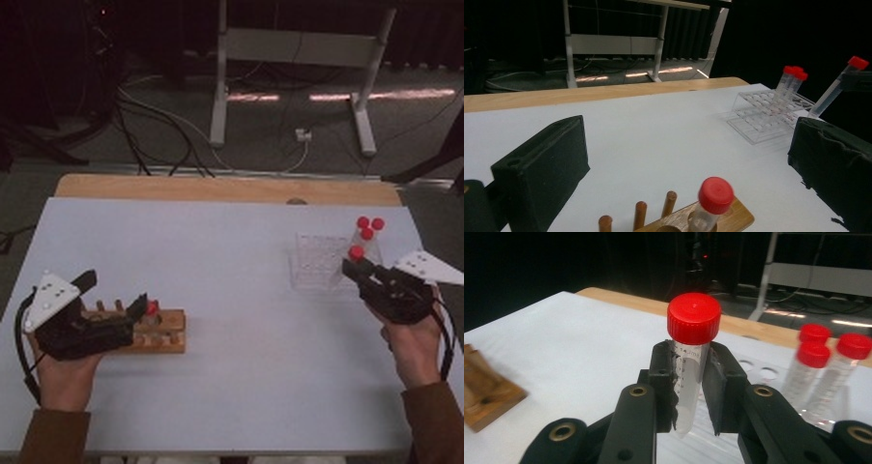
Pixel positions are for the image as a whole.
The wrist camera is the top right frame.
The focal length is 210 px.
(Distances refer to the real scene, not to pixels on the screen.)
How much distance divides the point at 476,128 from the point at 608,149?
0.198 m

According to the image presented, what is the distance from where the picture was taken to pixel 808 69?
1.028m

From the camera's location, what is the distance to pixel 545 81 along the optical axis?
5.538ft

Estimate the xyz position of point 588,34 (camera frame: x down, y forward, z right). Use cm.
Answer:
(-61.9, 159.3, -60.8)

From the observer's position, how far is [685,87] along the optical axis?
611mm

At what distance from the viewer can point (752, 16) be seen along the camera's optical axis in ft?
4.146

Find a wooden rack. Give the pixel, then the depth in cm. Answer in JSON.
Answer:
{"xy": [736, 217], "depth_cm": 17.0}

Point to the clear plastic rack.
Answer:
(765, 113)

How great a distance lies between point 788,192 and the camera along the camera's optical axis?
0.316m

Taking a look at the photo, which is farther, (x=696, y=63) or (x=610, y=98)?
(x=696, y=63)

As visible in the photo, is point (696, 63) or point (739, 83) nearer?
point (739, 83)

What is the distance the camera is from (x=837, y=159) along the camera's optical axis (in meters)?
0.066

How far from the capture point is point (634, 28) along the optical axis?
2.106 meters

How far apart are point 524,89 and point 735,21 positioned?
1589 mm

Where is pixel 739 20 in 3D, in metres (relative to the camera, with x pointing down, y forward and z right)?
(-0.628, 1.371, 0.465)

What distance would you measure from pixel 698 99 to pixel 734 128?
12.2cm

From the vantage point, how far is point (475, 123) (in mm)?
320

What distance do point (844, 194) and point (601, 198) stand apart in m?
0.246

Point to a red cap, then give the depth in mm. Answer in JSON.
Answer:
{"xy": [857, 63], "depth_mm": 285}
